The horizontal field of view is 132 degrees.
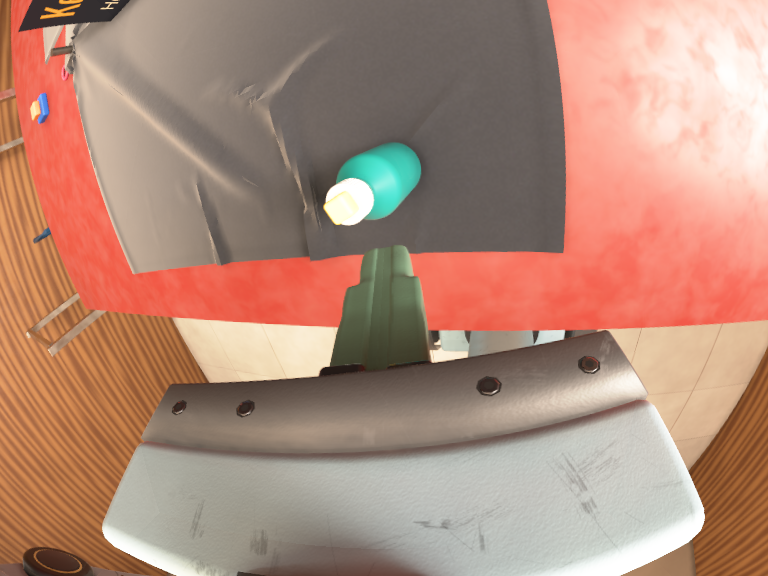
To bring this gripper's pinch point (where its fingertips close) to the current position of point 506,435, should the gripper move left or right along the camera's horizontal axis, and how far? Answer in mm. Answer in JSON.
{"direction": "right", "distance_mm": 18}

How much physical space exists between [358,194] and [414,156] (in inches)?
4.27

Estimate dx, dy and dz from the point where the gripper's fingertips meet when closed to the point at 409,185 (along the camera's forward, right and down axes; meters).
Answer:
(0.103, 0.018, -0.071)

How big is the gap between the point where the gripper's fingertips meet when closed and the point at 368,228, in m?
0.199

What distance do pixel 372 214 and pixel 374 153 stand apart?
0.149 feet

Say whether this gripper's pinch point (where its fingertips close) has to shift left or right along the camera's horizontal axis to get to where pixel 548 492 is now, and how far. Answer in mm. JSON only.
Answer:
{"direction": "right", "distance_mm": 21}

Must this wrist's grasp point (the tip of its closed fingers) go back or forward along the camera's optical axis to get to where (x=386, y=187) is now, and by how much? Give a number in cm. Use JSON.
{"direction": "forward", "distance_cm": 7.2}

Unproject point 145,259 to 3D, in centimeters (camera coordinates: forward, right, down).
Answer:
(50.3, -44.1, -5.3)

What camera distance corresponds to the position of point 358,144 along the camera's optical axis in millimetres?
298

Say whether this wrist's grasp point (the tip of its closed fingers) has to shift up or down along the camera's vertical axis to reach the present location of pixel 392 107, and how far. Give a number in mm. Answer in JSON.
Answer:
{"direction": "up", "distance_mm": 153}

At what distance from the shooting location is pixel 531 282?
0.319 metres

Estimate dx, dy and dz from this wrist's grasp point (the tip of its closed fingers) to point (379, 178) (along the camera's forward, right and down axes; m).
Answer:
(0.068, -0.005, -0.065)

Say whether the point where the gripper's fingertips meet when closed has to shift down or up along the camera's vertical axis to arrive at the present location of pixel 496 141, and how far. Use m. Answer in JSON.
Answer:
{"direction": "up", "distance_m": 0.118}

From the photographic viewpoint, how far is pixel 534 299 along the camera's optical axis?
328 mm

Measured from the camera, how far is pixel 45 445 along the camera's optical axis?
975mm

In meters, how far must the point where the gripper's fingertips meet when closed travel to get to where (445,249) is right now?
0.188

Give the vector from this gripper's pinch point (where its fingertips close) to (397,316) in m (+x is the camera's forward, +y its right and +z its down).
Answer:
(-0.051, 0.002, 0.019)

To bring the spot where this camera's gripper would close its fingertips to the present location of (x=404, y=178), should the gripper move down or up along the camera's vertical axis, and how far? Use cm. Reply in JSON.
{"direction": "up", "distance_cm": 7.2}

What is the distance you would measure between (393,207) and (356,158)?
1.78 inches

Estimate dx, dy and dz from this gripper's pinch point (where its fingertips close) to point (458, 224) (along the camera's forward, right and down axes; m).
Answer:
(0.159, 0.070, -0.051)
